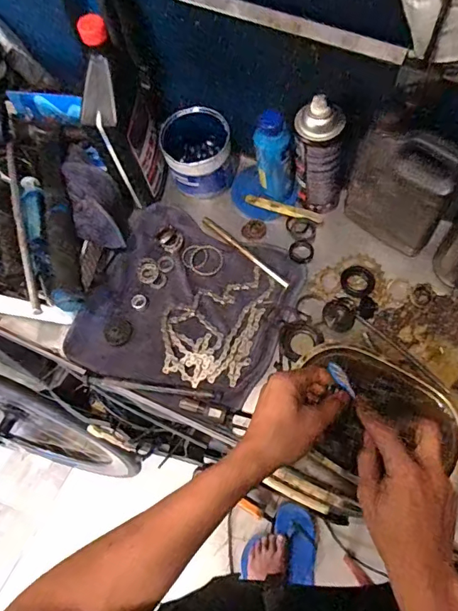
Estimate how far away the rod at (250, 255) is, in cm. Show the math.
Endpoints: (202, 219), (289, 285)
Actual size ~ 16.3 cm
Size in the image = sqrt((289 - 202)**2 + (285 - 219)**2) = 109 px
Focal length ~ 460 px
Distance from the camera = focal length * actual size / size in the image = 460 * 16.3 / 109 = 68.8 cm
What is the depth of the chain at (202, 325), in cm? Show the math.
Endpoints: (160, 329), (265, 329)
Actual size ~ 14.5 cm
Size in the image = 265 - 160 = 105 px
Distance from the camera = focal length * actual size / size in the image = 460 * 14.5 / 105 = 63.5 cm
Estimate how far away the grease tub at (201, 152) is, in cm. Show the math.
Endpoints: (197, 105), (197, 198)
Actual size ~ 14.2 cm
Size in the image = 198 - 105 = 93 px
Distance from the camera = focal length * actual size / size in the image = 460 * 14.2 / 93 = 70.2 cm
